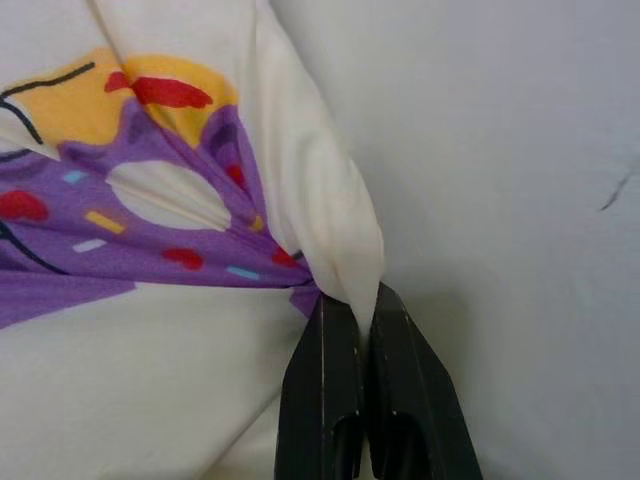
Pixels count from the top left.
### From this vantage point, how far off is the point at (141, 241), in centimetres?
Its depth is about 9.7 centimetres.

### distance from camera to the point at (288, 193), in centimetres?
That's 9.0 centimetres.

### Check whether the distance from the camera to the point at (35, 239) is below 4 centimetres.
nope

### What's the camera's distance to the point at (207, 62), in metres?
Approximately 0.102 metres.

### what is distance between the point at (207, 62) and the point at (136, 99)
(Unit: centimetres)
Just about 2.0 centimetres.

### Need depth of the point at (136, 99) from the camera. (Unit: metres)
Maybe 0.102 metres.

